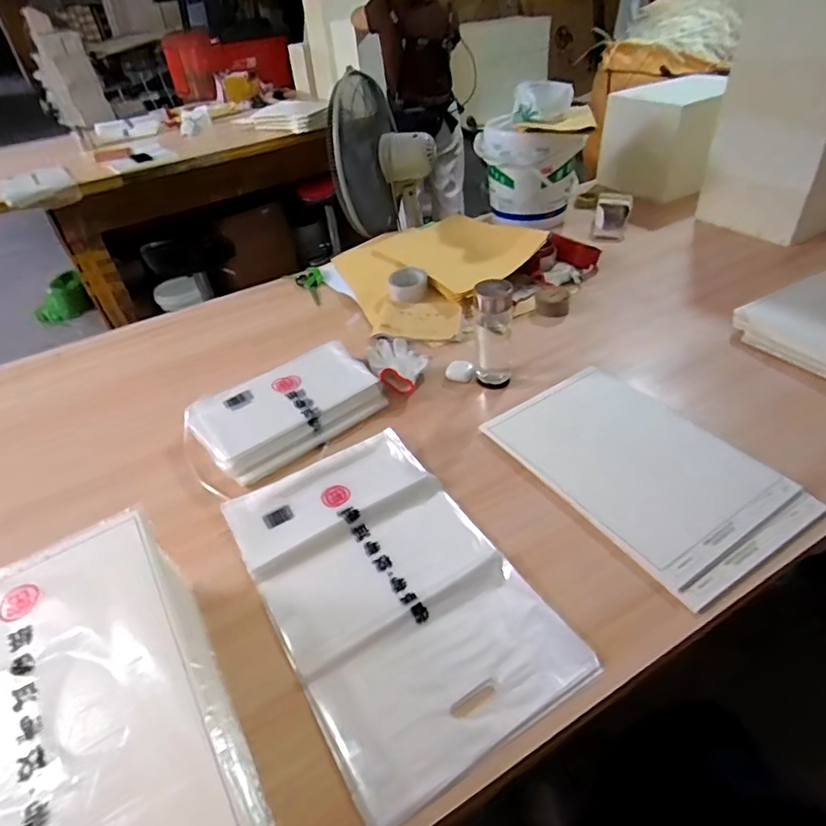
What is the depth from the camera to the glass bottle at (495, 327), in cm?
93.8
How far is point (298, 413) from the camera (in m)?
0.926
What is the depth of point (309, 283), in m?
1.342
